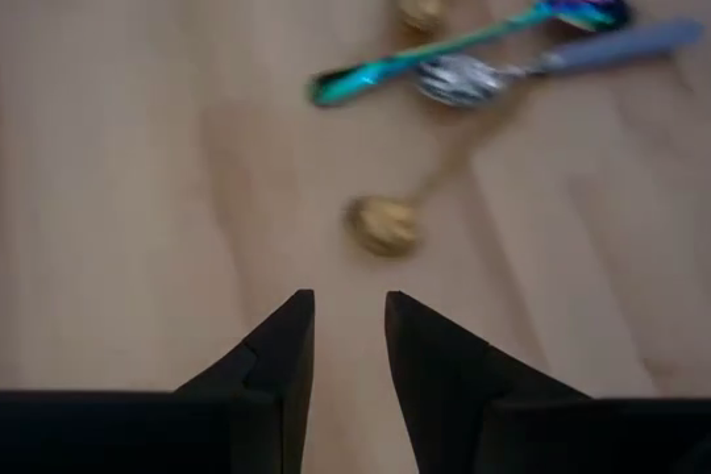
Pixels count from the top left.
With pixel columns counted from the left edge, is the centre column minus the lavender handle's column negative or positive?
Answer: negative
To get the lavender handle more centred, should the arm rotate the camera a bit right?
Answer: yes
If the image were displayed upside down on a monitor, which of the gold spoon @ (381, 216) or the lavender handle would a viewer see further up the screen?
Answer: the gold spoon
